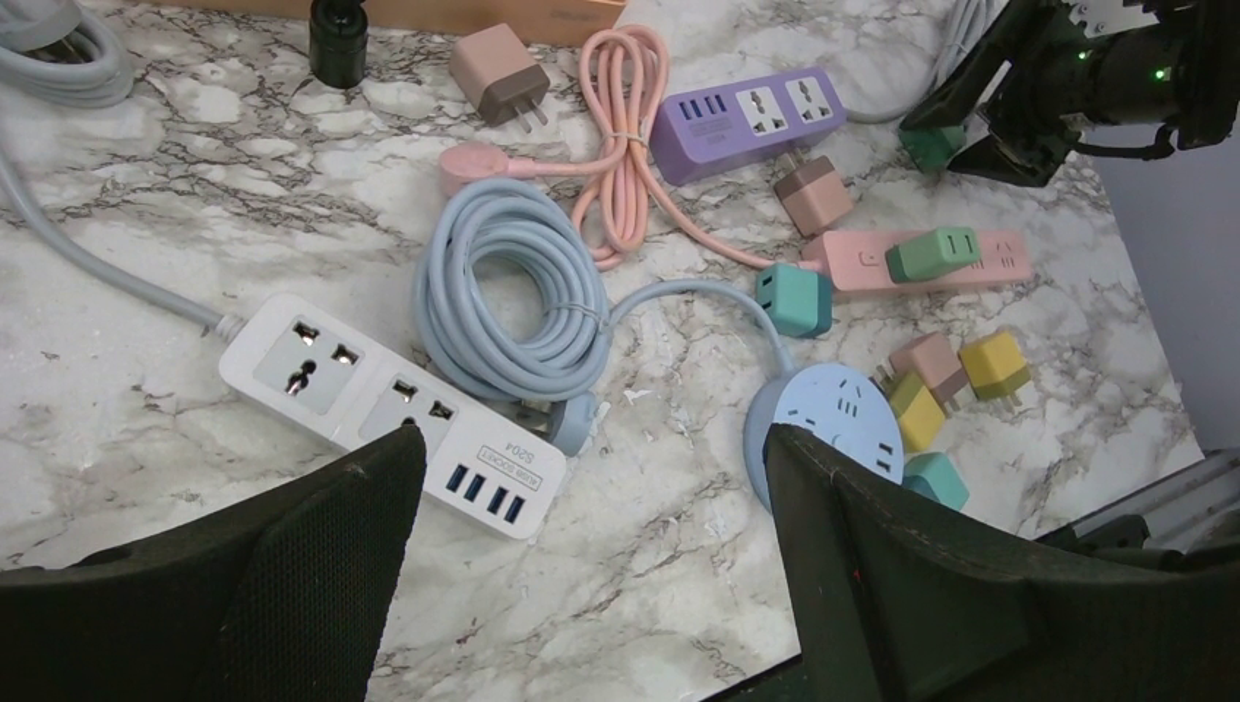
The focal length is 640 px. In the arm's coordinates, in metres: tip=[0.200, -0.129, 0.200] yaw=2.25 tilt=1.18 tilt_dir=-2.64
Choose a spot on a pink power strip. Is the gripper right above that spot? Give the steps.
Pink power strip: at (845, 252)
Where the gripper would land: (460, 484)
Gap right in the picture ≈ 0.255 m
Gap up in the picture ≈ 0.167 m
Picture right, in the arm's axes = (cos(yaw), sin(yaw)) = (cos(2.25), sin(2.25)) = (-0.628, 0.778)
Picture up, in the arm's axes = (-sin(yaw), cos(yaw)) = (-0.778, -0.628)
Move = gap right · picture right + gap up · picture up = 0.255 · (-0.628, 0.778) + 0.167 · (-0.778, -0.628) = (-0.290, 0.094) m
New position = tip + move = (0.200, -0.129) + (-0.290, 0.094) = (-0.090, -0.035) m
Length of the move = √((-0.290)² + 0.094²) = 0.305 m
Lined up (within 0.02 m)? 0.305 ≥ 0.02, so no
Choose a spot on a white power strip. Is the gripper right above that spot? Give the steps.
White power strip: at (303, 364)
Where the gripper would land: (460, 484)
Gap right in the picture ≈ -0.071 m
Gap up in the picture ≈ 0.049 m
Picture right, in the arm's axes = (cos(yaw), sin(yaw)) = (cos(2.25), sin(2.25)) = (-0.628, 0.778)
Picture up, in the arm's axes = (-sin(yaw), cos(yaw)) = (-0.778, -0.628)
Move = gap right · picture right + gap up · picture up = -0.071 · (-0.628, 0.778) + 0.049 · (-0.778, -0.628) = (0.006, -0.086) m
New position = tip + move = (0.200, -0.129) + (0.006, -0.086) = (0.206, -0.215) m
Length of the move = √(0.006² + (-0.086)²) = 0.086 m
Lined up (within 0.02 m)? 0.086 ≥ 0.02, so no
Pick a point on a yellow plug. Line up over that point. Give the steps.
Yellow plug: at (919, 413)
Where the gripper would land: (460, 484)
Gap right in the picture ≈ 0.312 m
Gap up in the picture ≈ 0.058 m
Picture right, in the arm's axes = (cos(yaw), sin(yaw)) = (cos(2.25), sin(2.25)) = (-0.628, 0.778)
Picture up, in the arm's axes = (-sin(yaw), cos(yaw)) = (-0.778, -0.628)
Move = gap right · picture right + gap up · picture up = 0.312 · (-0.628, 0.778) + 0.058 · (-0.778, -0.628) = (-0.241, 0.206) m
New position = tip + move = (0.200, -0.129) + (-0.241, 0.206) = (-0.041, 0.077) m
Length of the move = √((-0.241)² + 0.206²) = 0.317 m
Lined up before the move (within 0.02 m)? 0.317 ≥ 0.02, so no
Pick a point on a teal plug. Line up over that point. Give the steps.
Teal plug: at (794, 291)
Where the gripper would land: (460, 484)
Gap right in the picture ≈ 0.209 m
Gap up in the picture ≈ 0.131 m
Picture right, in the arm's axes = (cos(yaw), sin(yaw)) = (cos(2.25), sin(2.25)) = (-0.628, 0.778)
Picture up, in the arm's axes = (-sin(yaw), cos(yaw)) = (-0.778, -0.628)
Move = gap right · picture right + gap up · picture up = 0.209 · (-0.628, 0.778) + 0.131 · (-0.778, -0.628) = (-0.233, 0.080) m
New position = tip + move = (0.200, -0.129) + (-0.233, 0.080) = (-0.033, -0.049) m
Length of the move = √((-0.233)² + 0.080²) = 0.246 m
Lined up before the move (within 0.02 m)? 0.246 ≥ 0.02, so no
